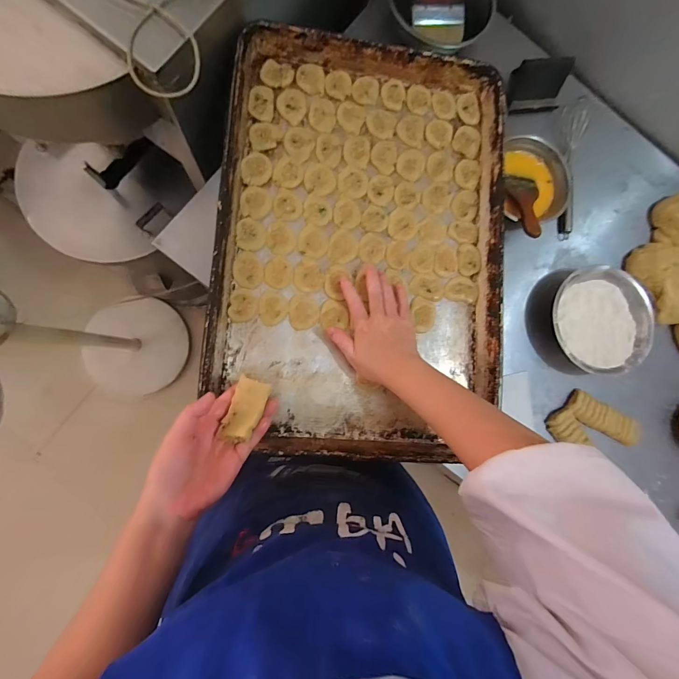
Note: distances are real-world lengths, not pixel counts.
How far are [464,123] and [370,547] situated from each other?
626mm

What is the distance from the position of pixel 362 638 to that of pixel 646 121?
1.03m

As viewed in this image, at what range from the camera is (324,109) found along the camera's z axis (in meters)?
0.54

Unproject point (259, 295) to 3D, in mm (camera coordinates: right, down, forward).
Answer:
(-113, -62, 496)

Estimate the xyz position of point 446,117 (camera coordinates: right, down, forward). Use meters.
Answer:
(0.175, -0.364, 0.575)

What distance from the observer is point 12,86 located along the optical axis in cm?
42.7

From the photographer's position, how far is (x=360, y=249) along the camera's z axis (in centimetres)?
53.1

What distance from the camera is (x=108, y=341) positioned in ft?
3.91

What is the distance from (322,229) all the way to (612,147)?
66.6cm

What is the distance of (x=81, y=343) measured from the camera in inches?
46.10

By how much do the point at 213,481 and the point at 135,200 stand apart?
0.79 metres

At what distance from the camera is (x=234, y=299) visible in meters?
0.49

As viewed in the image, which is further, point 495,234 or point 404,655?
point 495,234

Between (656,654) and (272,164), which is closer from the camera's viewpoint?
(656,654)

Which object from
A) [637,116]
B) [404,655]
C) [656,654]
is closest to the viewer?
[404,655]

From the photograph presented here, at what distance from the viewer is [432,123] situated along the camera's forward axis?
561 mm

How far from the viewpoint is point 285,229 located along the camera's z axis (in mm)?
514

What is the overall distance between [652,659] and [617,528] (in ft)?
0.27

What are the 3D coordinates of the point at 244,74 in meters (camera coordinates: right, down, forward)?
(-0.137, -0.381, 0.504)

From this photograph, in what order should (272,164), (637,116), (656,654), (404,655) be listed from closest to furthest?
(404,655)
(656,654)
(272,164)
(637,116)

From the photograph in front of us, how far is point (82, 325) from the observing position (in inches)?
48.20

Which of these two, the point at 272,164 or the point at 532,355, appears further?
the point at 532,355

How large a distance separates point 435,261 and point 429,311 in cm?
8.1
